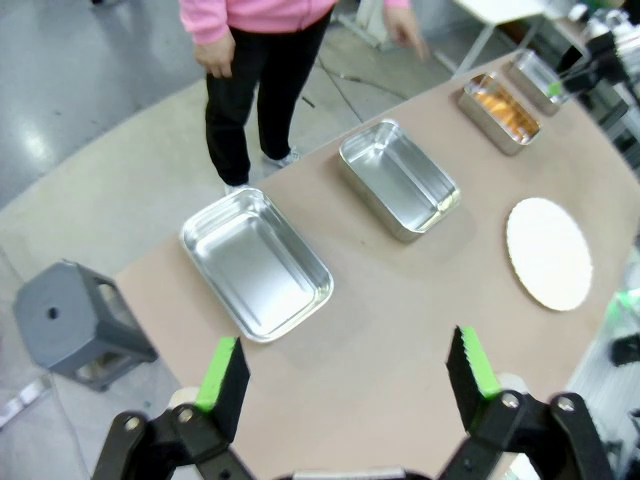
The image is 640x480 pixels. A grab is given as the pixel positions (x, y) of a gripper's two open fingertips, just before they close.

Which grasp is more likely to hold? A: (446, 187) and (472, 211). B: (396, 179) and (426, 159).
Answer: B

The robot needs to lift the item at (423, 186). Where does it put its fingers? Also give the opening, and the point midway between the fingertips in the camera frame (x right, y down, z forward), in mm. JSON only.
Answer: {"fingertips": [[419, 209], [443, 237]], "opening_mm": 58, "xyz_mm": [175, -34, 553]}

